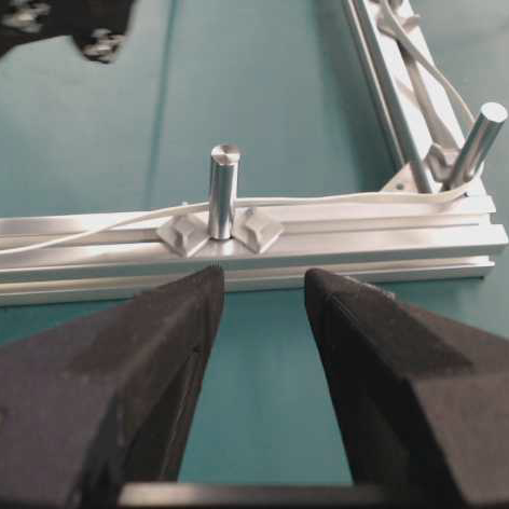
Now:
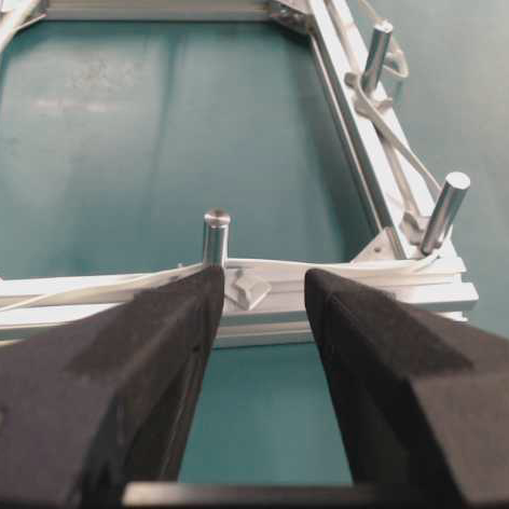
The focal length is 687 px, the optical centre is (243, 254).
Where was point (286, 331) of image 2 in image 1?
[299, 274]
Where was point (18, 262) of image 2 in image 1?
[11, 197]
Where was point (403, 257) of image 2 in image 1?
[429, 192]
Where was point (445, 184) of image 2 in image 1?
[480, 116]
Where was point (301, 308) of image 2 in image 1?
[316, 251]
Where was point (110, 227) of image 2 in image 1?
[110, 157]
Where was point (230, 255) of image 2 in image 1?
[239, 194]
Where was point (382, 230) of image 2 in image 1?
[404, 163]
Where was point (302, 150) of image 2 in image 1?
[319, 71]
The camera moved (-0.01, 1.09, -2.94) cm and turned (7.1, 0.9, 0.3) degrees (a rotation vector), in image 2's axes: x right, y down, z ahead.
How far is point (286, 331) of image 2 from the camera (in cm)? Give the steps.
Same point in image 1: (299, 274)
Lens distortion: small
Corrected for the turn = (299, 274) rotated by (-7.1, -0.9, -0.3) degrees = (289, 360)
Parallax in y = 360 − 331 = 29 px
Pixels from centre = 360 − 254 = 106 px
Depth = (focal length × move down − pixels from centre × move ahead) / parallax = (687 × 1.09 − 106 × (-2.94)) / 29 = (748.83 − (-311.64)) / 29 = 1060.47 / 29 = 36.6 cm
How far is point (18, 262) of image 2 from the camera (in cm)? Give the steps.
Same point in image 1: (11, 197)
Lens distortion: small
Corrected for the turn = (11, 197) rotated by (-7.1, -0.9, -0.3) degrees = (-1, 283)
Parallax in y = 283 − 262 = 21 px
Pixels from centre = 283 − 254 = 29 px
Depth = (focal length × move down − pixels from centre × move ahead) / parallax = (687 × 1.09 − 29 × (-2.94)) / 21 = (748.83 − (-85.26)) / 21 = 834.09 / 21 = 39.7 cm
